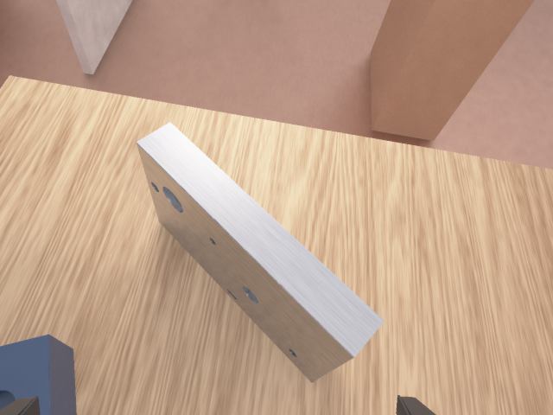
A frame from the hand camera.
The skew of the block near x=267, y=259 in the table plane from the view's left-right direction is 44 degrees.
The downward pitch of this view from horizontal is 59 degrees.
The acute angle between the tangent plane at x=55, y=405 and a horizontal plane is 90 degrees.
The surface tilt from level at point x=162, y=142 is 0 degrees.
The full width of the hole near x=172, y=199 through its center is 24mm.
